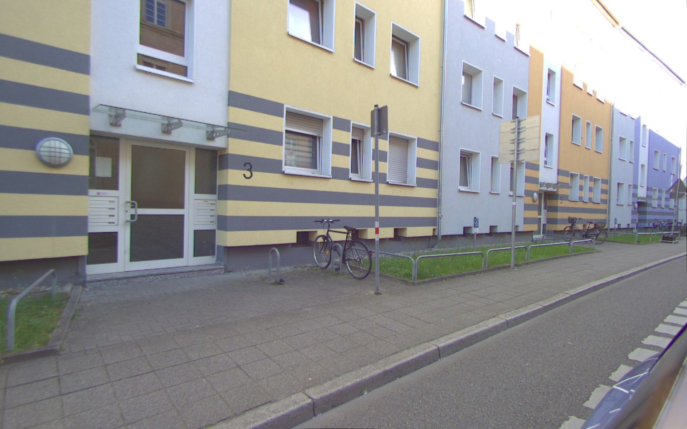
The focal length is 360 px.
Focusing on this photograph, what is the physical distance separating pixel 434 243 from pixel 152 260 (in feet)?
25.9

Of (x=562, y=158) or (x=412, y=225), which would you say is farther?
(x=562, y=158)

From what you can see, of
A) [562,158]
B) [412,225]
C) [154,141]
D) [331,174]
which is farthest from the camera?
[562,158]

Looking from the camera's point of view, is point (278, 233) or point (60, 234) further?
point (278, 233)

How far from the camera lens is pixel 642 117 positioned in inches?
928

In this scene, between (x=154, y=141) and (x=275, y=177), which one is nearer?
(x=154, y=141)

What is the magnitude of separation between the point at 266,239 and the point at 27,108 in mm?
4041

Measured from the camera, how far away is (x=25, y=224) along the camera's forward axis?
4675mm

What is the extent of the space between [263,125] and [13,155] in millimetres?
3742

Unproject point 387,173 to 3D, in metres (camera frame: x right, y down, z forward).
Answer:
(1.28, -0.94, 9.36)

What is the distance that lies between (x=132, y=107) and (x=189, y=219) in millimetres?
2010

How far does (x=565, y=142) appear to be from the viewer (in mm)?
16615

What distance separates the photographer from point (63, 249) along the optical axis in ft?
16.3

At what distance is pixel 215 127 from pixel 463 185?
8912mm

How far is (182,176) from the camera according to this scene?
21.1 ft

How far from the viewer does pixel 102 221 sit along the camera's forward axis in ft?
18.5

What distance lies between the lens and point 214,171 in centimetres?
678

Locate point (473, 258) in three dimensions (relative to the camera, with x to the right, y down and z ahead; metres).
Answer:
(3.19, 1.09, 8.40)

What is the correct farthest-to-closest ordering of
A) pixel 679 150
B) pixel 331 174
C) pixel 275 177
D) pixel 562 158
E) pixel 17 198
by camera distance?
pixel 679 150
pixel 562 158
pixel 331 174
pixel 275 177
pixel 17 198

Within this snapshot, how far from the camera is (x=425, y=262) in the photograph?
25.6ft

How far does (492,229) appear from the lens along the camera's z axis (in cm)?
1345

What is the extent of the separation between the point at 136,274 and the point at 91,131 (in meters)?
2.24

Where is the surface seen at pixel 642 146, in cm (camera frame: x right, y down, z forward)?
(2027, -415, 2375)
